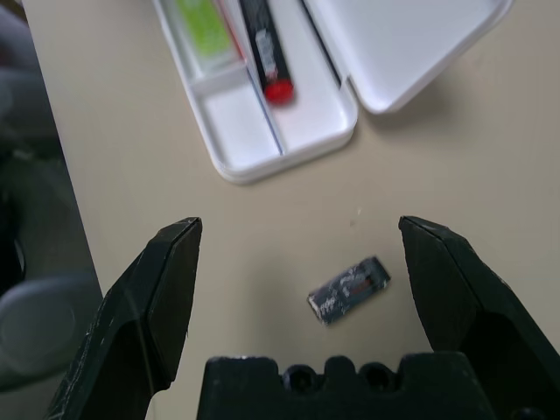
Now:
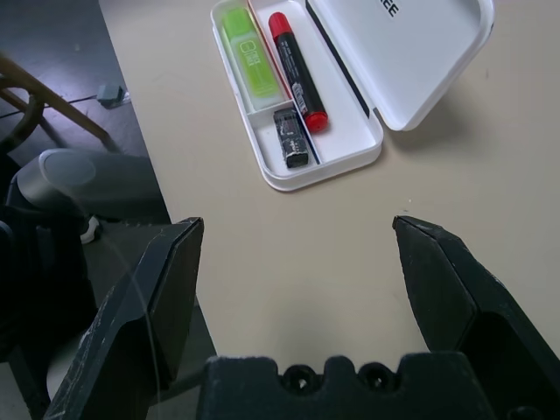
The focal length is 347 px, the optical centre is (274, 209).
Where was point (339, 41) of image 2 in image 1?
out of view
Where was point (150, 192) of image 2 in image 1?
hidden
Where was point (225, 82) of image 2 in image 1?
[166, 26]
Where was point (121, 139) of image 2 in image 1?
hidden
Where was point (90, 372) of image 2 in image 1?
on the gripper
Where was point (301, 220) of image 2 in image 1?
[256, 218]
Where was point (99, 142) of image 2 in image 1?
hidden
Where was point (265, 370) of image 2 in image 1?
on the gripper
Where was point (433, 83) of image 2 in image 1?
[425, 62]
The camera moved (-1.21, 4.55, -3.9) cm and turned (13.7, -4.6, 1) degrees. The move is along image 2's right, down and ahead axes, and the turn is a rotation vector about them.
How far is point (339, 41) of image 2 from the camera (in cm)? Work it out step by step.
Match in image 1: out of view, so can't triangulate
Depth ≈ 28.1 cm
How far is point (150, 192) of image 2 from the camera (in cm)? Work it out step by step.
Match in image 1: hidden, so can't triangulate
Depth ≈ 48.9 cm
